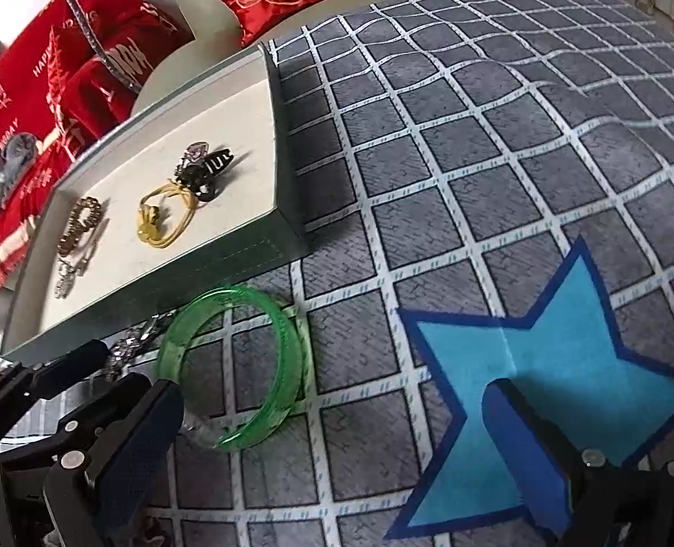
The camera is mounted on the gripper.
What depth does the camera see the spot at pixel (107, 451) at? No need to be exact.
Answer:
7cm
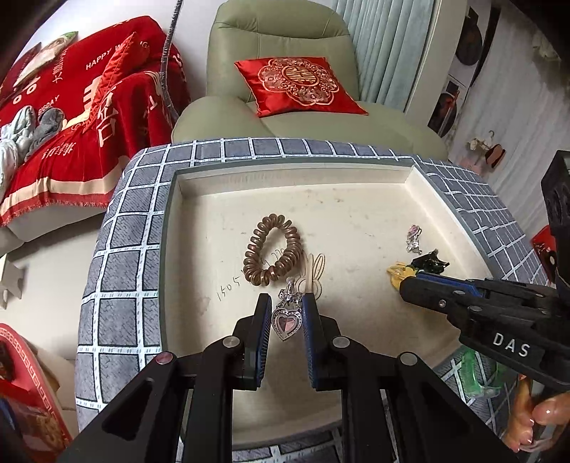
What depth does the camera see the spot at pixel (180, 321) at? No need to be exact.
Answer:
12cm
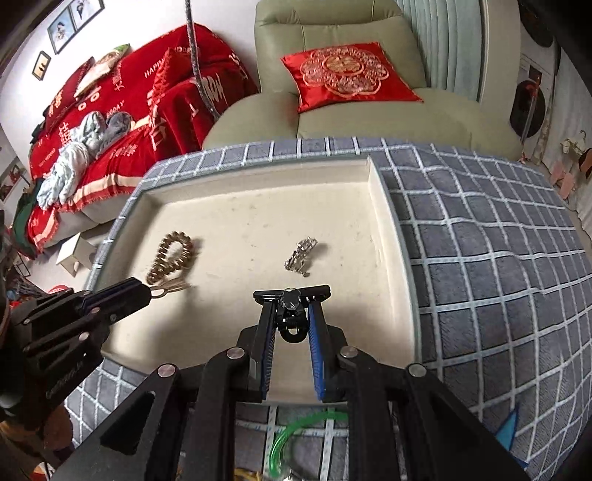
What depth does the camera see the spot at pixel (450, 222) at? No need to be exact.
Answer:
18cm
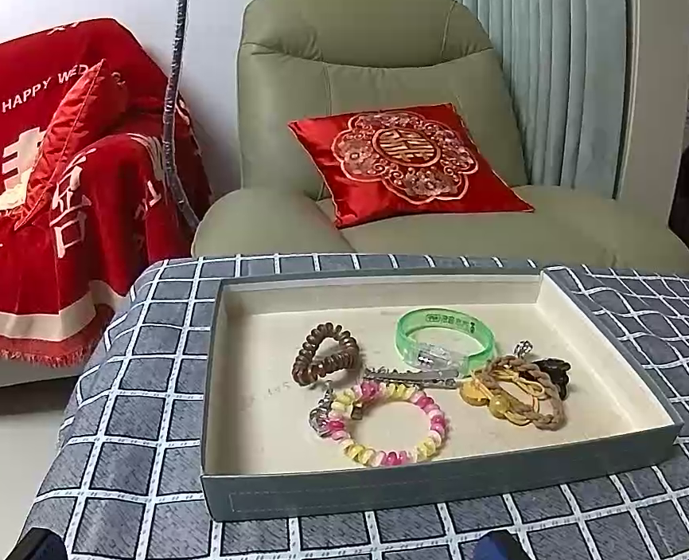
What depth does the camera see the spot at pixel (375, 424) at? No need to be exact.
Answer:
28cm
